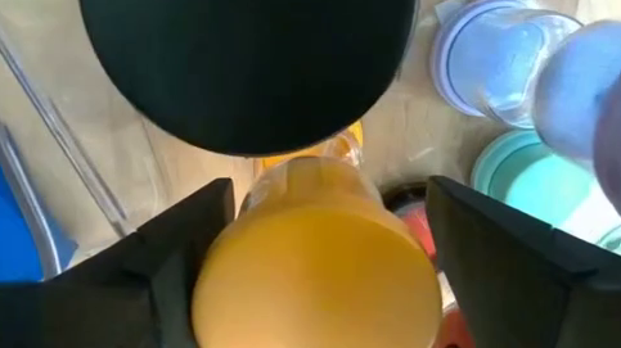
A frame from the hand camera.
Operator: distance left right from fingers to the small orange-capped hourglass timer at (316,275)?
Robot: 0.3 inches to the left
